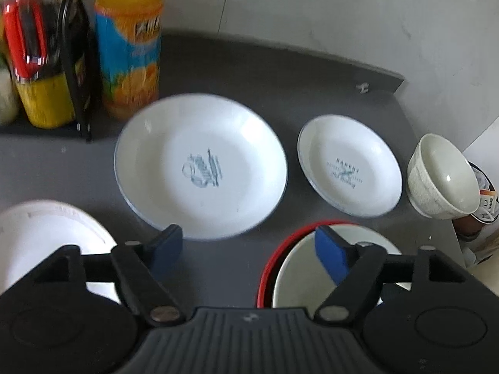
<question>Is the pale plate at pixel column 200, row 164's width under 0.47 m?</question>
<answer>yes</answer>
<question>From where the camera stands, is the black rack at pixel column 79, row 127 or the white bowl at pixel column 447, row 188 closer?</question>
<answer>In this photo, of the black rack at pixel column 79, row 127 and the white bowl at pixel column 447, row 188, the one closer to the camera is the black rack.</answer>
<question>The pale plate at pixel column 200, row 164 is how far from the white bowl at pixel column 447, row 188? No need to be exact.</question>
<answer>The Euclidean distance from the white bowl at pixel column 447, row 188 to the pale plate at pixel column 200, row 164 measures 0.43 m.</answer>
